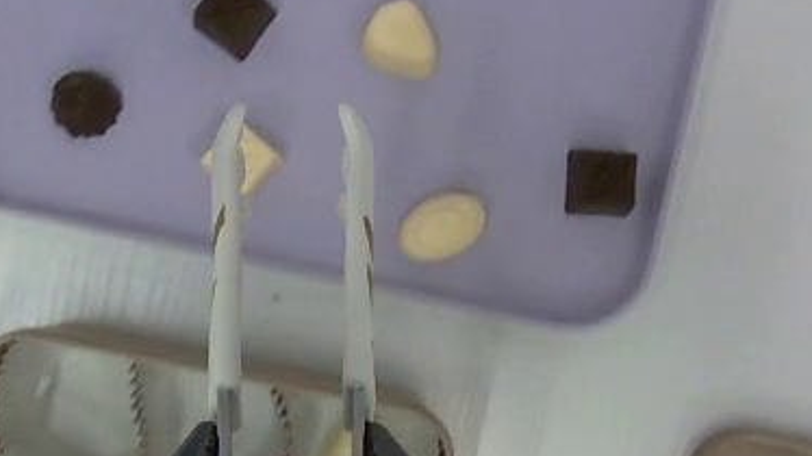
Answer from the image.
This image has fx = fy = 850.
To close the gap between the dark square at (x=233, y=14) and the chocolate at (x=83, y=100) by moving only the chocolate at (x=83, y=100), which way should the arm slide it in the image, left or right?
Answer:
Right.
If someone named the wrong side of the chocolate at (x=83, y=100) for the dark square at (x=233, y=14) from the camera's view, which side would the error say: right or left?
Answer:
Left.
